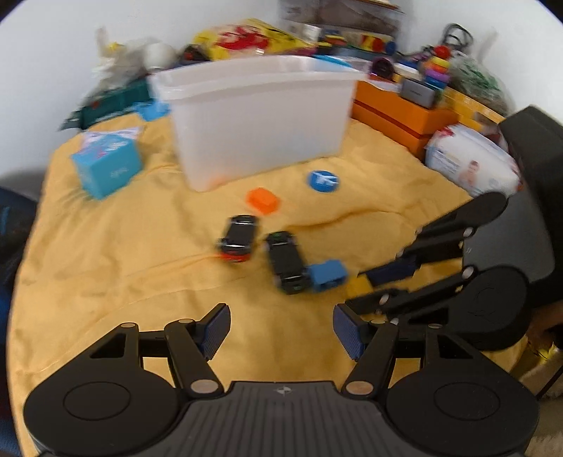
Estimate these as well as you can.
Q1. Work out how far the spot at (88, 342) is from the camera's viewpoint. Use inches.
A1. 6.5 inches

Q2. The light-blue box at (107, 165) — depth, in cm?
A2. 27.5 centimetres

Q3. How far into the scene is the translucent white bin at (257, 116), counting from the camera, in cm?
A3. 26.3 centimetres

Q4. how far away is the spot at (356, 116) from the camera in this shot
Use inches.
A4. 18.9 inches

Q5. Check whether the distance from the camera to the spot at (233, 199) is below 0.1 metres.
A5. No

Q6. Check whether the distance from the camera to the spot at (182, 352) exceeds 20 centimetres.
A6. No

